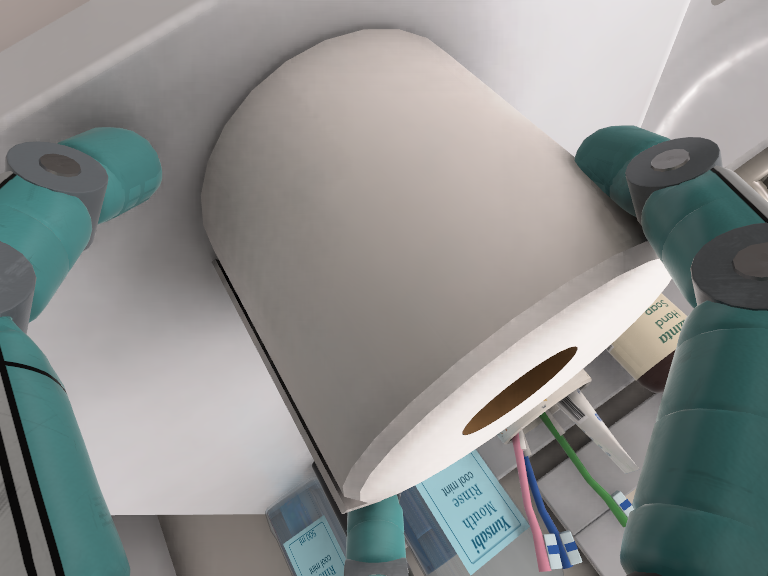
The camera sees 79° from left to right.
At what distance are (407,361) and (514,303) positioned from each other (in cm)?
2.3

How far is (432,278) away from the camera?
3.58 inches

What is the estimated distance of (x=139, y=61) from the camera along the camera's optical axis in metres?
0.11

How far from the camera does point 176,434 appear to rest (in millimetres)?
253

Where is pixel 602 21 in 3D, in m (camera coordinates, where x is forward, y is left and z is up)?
(0.192, -0.090, 0.110)

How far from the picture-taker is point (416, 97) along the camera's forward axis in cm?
11.5

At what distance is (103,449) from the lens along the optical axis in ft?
0.74

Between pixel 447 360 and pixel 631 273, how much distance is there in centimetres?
4.3

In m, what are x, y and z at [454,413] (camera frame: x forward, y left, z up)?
(0.102, -0.015, -0.027)

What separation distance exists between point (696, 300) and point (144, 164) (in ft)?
0.37

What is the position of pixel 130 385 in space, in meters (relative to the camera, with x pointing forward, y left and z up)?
(0.199, 0.108, -0.042)

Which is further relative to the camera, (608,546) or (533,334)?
(608,546)

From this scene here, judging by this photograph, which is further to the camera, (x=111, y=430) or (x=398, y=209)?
(x=111, y=430)

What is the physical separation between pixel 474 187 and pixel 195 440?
241mm

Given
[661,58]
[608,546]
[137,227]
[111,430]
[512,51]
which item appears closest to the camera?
[137,227]

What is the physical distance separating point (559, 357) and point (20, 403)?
129mm

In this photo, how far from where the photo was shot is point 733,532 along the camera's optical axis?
0.151ft

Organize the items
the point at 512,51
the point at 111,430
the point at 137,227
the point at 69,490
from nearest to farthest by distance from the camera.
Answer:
the point at 69,490 → the point at 137,227 → the point at 512,51 → the point at 111,430

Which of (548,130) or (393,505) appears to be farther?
(548,130)

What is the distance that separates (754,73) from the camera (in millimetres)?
477

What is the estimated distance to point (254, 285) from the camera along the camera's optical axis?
0.406ft

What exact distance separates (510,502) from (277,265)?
1.208ft

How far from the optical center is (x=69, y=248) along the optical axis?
8.2cm
